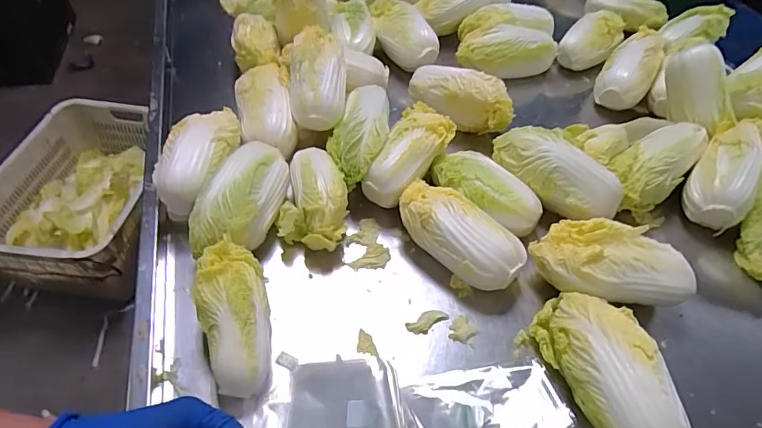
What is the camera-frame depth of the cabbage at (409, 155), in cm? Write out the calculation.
Edge pixels: (438, 113), (370, 201)
Real span parallel to the image plane ≈ 16.7 cm
Apparent span = √((438 − 370)² + (201 − 113)²) = 111 px
Focal length ≈ 470 px
Depth = focal length × real span ÷ apparent span = 470 × 16.7 ÷ 111 = 70.7 cm
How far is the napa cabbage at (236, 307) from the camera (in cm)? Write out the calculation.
Edge pixels: (222, 237), (250, 397)
Real span parallel to the image plane ≈ 17.8 cm
Apparent span = √((250 − 222)² + (397 − 237)²) = 162 px
Depth = focal length × real span ÷ apparent span = 470 × 17.8 ÷ 162 = 51.6 cm
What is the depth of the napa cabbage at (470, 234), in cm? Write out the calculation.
Edge pixels: (403, 191), (514, 278)
Real span parallel to the image plane ≈ 18.8 cm
Apparent span = √((514 − 403)² + (278 − 191)²) = 141 px
Depth = focal length × real span ÷ apparent span = 470 × 18.8 ÷ 141 = 62.7 cm
